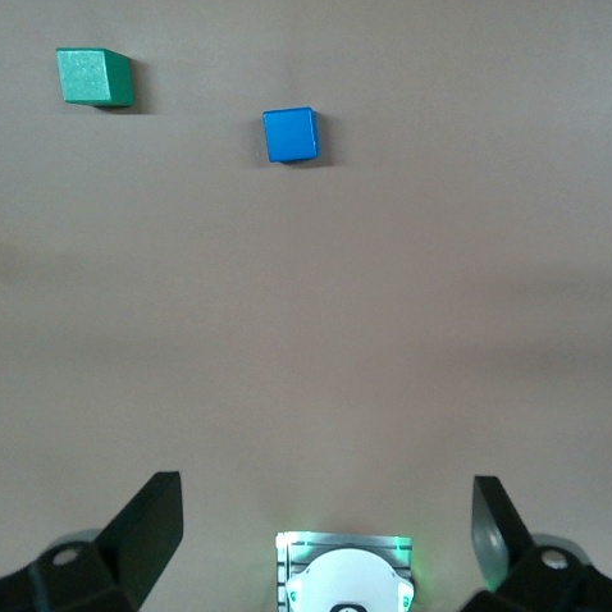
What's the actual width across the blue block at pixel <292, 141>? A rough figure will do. 5 cm
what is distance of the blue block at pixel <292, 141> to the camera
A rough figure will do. 50 cm
